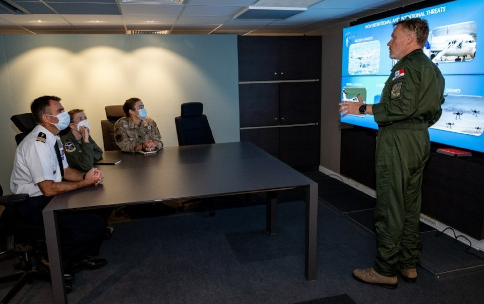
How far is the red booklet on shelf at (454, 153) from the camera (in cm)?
331.1
